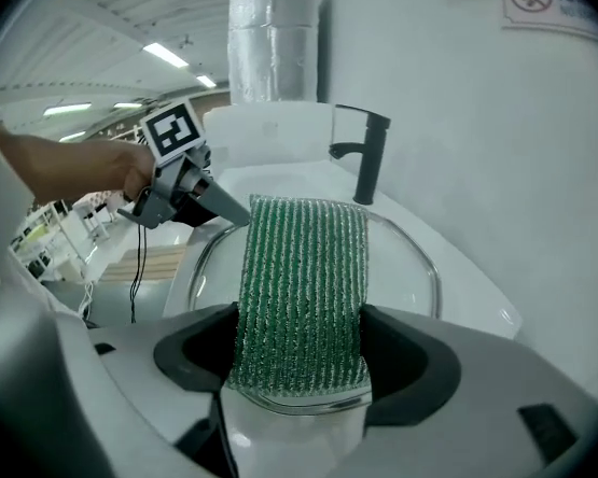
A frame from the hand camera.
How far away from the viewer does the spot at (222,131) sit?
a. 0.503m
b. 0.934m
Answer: a.
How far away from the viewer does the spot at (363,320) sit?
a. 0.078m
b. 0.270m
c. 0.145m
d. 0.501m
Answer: a.
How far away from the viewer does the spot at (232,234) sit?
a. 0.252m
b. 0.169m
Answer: a.
